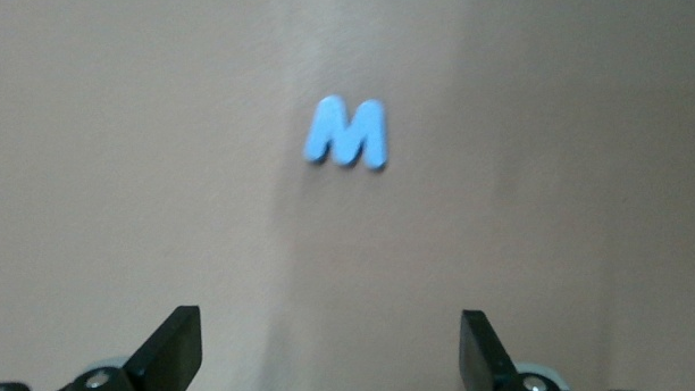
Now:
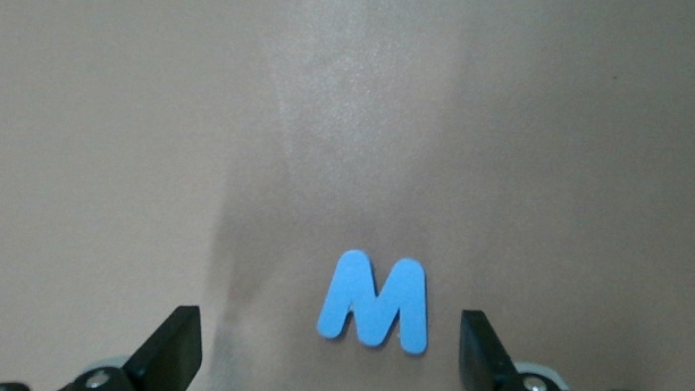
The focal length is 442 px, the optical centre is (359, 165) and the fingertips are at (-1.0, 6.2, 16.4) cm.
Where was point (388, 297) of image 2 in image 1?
[357, 127]
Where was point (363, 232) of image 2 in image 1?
[338, 82]
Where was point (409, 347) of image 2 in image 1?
[372, 162]
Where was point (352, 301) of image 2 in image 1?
[330, 132]
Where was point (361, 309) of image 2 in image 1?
[337, 137]
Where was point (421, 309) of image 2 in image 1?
[381, 134]
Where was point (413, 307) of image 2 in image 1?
[375, 133]
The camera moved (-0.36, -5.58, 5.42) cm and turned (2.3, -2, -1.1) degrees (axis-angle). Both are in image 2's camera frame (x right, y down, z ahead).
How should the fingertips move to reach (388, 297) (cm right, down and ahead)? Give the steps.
Match in image 1: (357, 127)
Lens distortion: small
With the camera's turn undone = (357, 127) rotated by (-2.3, 2, 1.1) degrees = (373, 145)
Shift in y = 145 - 297 = -152 px
Pixels from centre = 145 - 165 = -20 px
Depth = (focal length * move down - pixels from centre * move ahead) / shift = (442 * (-5.58) - (-20) * 5.42) / (-152) = (-2466.36 - (-108.4)) / (-152) = -2357.96 / (-152) = 15.5 cm
Right of the camera = (x - centre x) * depth / focal length = (388 - 359) * 15.5 / 442 = 1.0 cm
Down from the camera = (y - centre y) * depth / focal length = (297 - 165) * 15.5 / 442 = 4.6 cm
From the fingertips = (right, down, depth) - fingertips = (1.0, 4.6, 15.5) - (-1.0, 6.2, 16.4) = (2.0, -1.6, -0.9) cm
Between the fingers? maybe
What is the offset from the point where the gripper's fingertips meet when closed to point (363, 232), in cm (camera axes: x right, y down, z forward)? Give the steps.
Match in image 1: (338, 82)
Lens distortion: small
With the camera's turn undone = (338, 82) rotated by (-2.3, 2, 1.1) degrees = (355, 100)
Shift in y = 100 - 232 = -132 px
Pixels from centre = 100 - 165 = -65 px
Depth = (focal length * move down - pixels from centre * move ahead) / shift = (442 * (-5.58) - (-65) * 5.42) / (-132) = (-2466.36 - (-352.3)) / (-132) = -2114.06 / (-132) = 16.0 cm
Right of the camera = (x - centre x) * depth / focal length = (363 - 359) * 16.0 / 442 = 0.1 cm
Down from the camera = (y - centre y) * depth / focal length = (232 - 165) * 16.0 / 442 = 2.4 cm
From the fingertips = (right, down, depth) - fingertips = (0.1, 2.4, 16.0) - (-1.0, 6.2, 16.4) = (1.1, -3.8, -0.4) cm
Between the fingers? no
